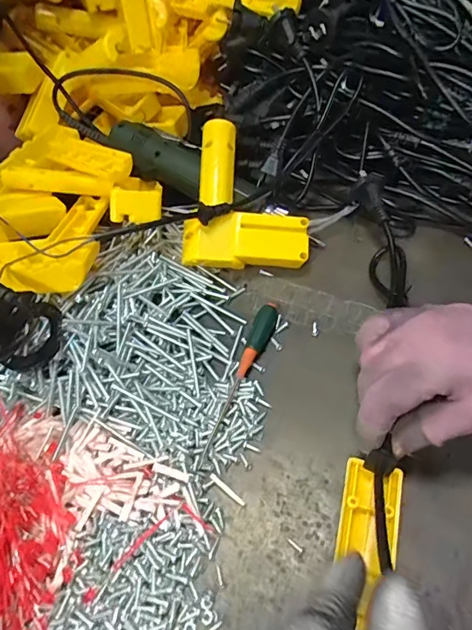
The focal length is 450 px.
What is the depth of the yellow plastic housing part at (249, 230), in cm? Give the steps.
Endpoints: (226, 120), (227, 268)
Real size ≈ 14.2 cm
Size in pixels = √((227 - 226)² + (268 - 120)²) = 148 px
Distance from the camera = focal length × real size / size in pixels = 450 × 14.2 / 148 = 43.2 cm
